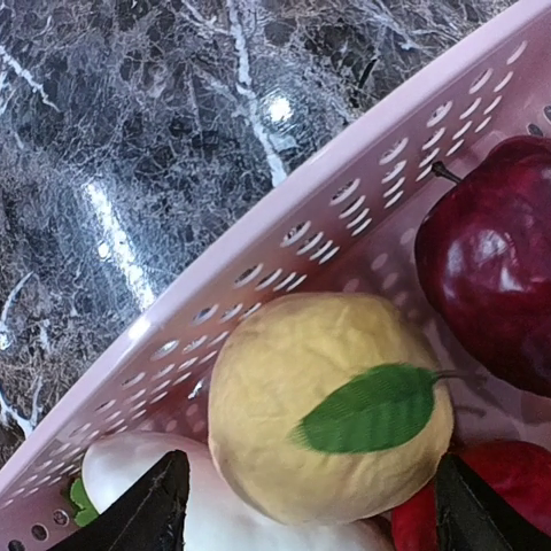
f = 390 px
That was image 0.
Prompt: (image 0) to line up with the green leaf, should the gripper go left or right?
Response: right

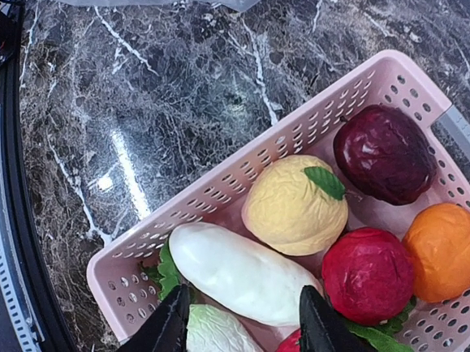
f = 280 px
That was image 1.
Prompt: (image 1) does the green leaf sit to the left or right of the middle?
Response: right

